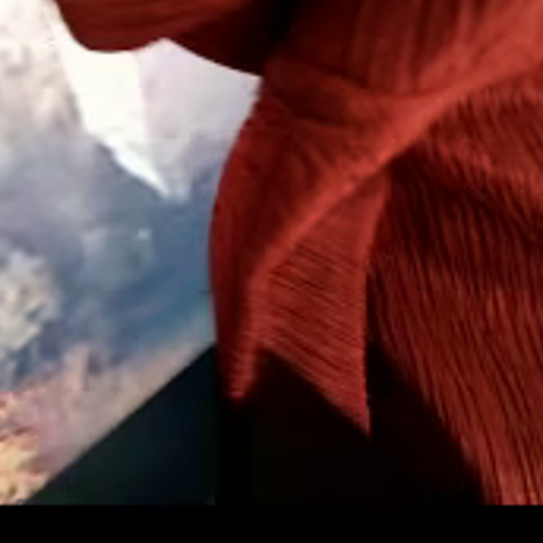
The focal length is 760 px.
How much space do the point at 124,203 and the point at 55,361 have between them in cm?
4.0

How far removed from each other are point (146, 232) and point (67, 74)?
0.040m

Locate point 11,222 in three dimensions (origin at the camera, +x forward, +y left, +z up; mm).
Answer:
(141, 50, 9)

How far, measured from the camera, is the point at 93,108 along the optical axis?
13.8cm

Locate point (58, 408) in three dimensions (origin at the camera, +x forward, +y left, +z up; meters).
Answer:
(0.172, 0.049, -0.032)

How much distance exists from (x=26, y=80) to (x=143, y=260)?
0.049 meters

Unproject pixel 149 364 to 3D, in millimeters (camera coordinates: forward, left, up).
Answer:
(181, 29, -22)

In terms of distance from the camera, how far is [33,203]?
0.142m

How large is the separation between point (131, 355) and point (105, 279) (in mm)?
24

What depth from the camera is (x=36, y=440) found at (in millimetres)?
174

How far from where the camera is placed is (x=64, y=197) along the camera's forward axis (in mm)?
145

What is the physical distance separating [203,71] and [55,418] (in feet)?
0.284

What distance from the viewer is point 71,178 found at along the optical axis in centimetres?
14.4

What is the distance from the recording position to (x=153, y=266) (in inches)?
6.53

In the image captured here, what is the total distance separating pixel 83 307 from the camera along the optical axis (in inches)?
6.36

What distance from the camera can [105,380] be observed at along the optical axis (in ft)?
0.577

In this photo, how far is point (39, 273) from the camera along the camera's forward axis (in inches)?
5.94
